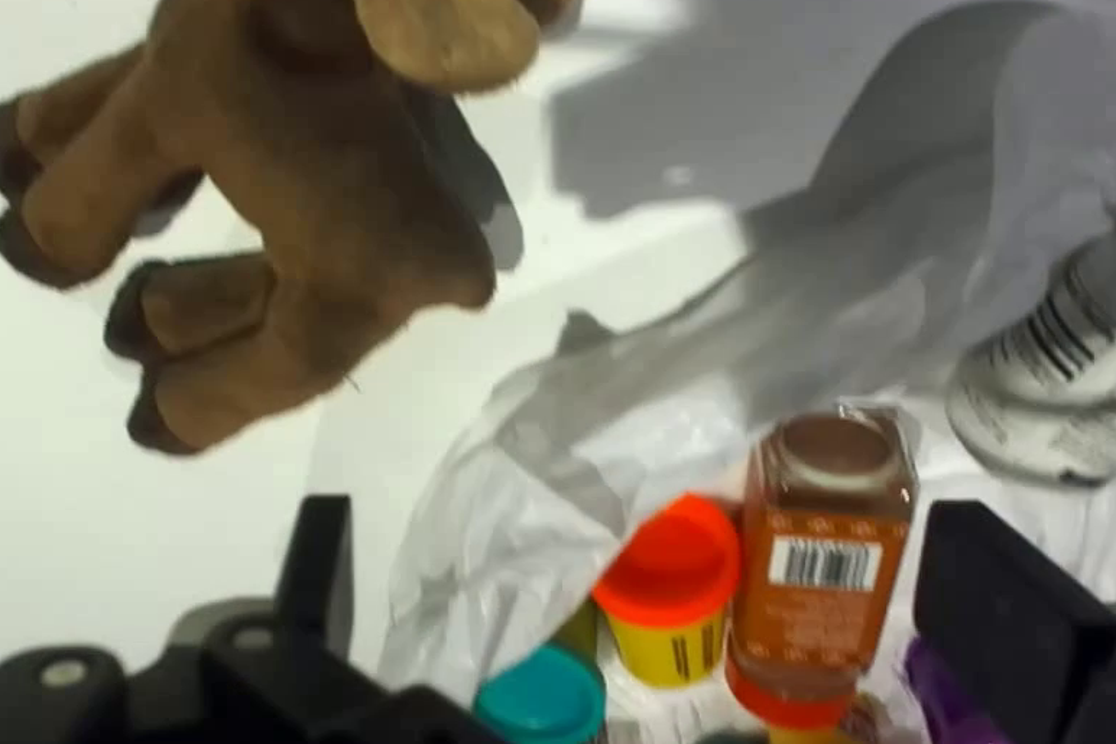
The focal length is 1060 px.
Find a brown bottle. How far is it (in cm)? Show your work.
Position in the image: (830, 493)
Edge pixels: (744, 556), (894, 576)
Size in the image = √((894 - 744)² + (576 - 556)²) = 151 px
True size ≈ 4.4 cm
Distance = focal length · true size / size in the image = 1060 · 4.4 / 151 = 30.9 cm
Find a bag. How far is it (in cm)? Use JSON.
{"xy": [617, 428], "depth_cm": 30.9}
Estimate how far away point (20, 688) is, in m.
0.104
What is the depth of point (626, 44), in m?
0.276
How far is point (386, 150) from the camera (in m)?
0.254
